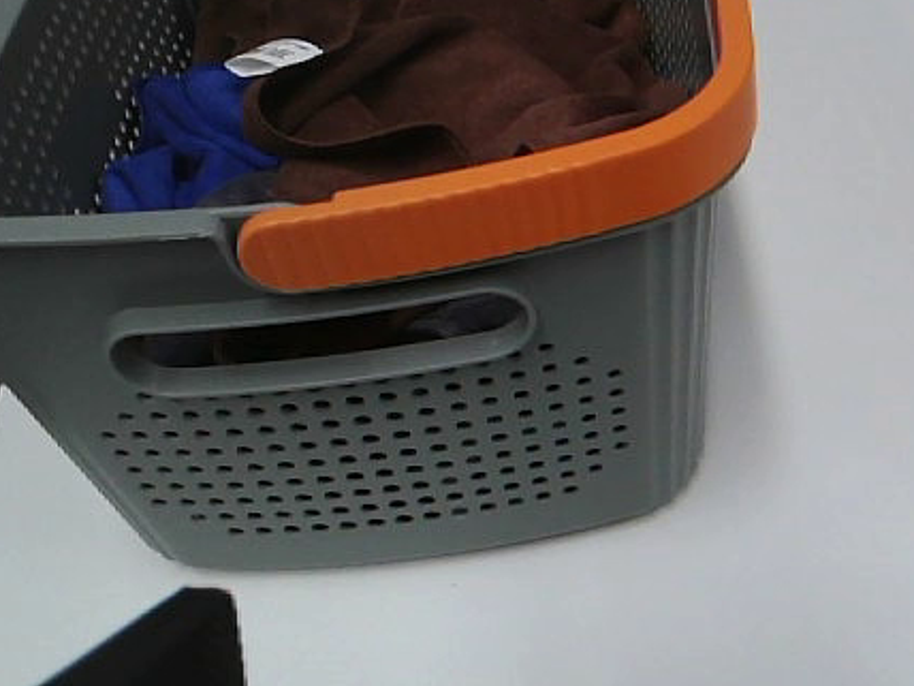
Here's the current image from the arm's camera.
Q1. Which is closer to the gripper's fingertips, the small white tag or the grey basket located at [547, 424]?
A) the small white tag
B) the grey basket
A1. B) the grey basket

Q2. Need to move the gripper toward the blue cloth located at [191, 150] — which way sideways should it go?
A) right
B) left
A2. B) left

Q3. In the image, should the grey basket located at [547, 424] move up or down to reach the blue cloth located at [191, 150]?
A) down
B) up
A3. B) up

